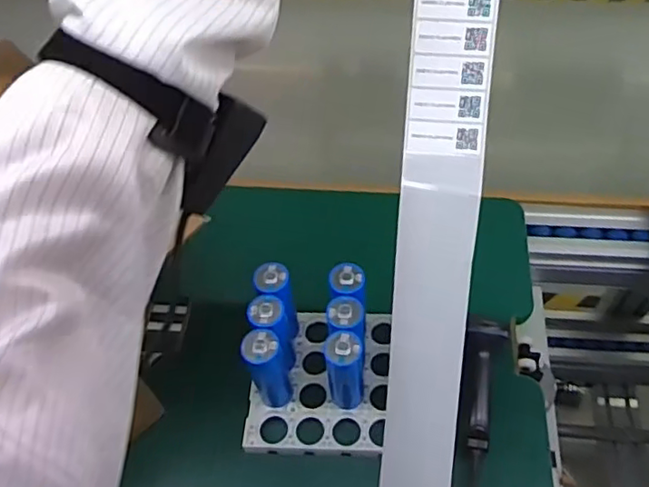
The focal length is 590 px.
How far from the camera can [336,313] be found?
2.082ft

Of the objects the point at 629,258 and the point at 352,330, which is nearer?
the point at 352,330

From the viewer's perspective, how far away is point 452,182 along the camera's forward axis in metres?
0.405

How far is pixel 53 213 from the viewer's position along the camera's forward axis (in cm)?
25.2

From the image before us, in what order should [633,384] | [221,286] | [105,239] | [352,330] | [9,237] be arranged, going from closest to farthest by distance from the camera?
[9,237]
[105,239]
[352,330]
[221,286]
[633,384]

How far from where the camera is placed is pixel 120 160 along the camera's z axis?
10.14 inches

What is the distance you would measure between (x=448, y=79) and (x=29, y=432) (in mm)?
318

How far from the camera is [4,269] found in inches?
9.38

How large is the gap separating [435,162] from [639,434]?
3.259ft

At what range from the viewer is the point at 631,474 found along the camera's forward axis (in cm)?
111.7

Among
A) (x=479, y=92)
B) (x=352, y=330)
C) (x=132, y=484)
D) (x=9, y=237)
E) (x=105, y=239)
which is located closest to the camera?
(x=9, y=237)

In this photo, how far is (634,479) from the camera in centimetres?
111.3

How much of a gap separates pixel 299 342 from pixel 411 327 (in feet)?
1.152

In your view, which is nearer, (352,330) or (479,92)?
(479,92)

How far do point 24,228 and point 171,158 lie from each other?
7.7 cm

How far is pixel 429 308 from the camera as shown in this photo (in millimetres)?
419

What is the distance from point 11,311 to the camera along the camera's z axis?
0.246 meters

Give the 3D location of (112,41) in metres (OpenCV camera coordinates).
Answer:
(-0.090, -0.086, 0.257)

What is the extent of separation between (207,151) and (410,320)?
189 mm

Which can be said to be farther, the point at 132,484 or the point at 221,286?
the point at 221,286

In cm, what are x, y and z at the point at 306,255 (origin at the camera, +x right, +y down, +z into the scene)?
(-2.7, 1.9, 89.5)

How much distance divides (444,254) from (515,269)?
47.7cm

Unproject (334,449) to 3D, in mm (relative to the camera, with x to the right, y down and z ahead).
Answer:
(12, 237, 687)
